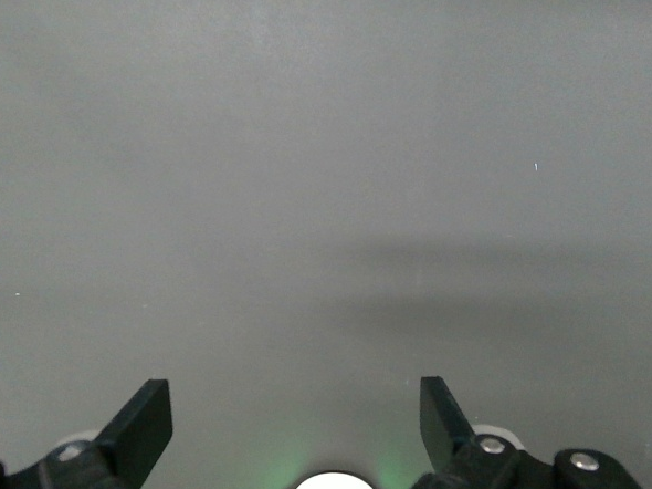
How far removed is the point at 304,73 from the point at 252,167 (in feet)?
0.42

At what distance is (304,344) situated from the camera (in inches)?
23.71

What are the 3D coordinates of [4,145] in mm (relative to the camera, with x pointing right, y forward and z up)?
(-415, 546, 128)

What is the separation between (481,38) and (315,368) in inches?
18.59

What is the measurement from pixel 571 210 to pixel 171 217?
0.51 meters

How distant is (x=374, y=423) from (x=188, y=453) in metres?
0.29

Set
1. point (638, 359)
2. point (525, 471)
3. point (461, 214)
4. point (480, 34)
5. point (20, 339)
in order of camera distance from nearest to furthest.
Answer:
point (525, 471)
point (480, 34)
point (461, 214)
point (638, 359)
point (20, 339)

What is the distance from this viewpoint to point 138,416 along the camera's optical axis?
125mm

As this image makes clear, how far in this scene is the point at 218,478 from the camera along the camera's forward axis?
0.67 m

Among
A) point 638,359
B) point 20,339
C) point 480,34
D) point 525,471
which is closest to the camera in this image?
point 525,471

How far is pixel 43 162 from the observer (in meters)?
0.55

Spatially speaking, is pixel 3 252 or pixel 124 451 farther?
pixel 3 252

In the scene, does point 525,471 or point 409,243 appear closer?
point 525,471

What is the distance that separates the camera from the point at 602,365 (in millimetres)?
589

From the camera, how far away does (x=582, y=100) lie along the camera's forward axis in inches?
19.61

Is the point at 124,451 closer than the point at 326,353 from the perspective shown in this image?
Yes

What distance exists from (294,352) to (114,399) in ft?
0.96

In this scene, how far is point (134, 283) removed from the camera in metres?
0.59

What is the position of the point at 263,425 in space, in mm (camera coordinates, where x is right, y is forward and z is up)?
(-94, 642, -272)

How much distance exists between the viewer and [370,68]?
1.639 ft

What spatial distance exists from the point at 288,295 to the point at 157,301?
18.6 cm

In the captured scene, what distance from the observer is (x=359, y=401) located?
622 mm

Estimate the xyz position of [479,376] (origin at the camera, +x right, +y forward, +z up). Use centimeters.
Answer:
(21.5, 60.2, -18.6)
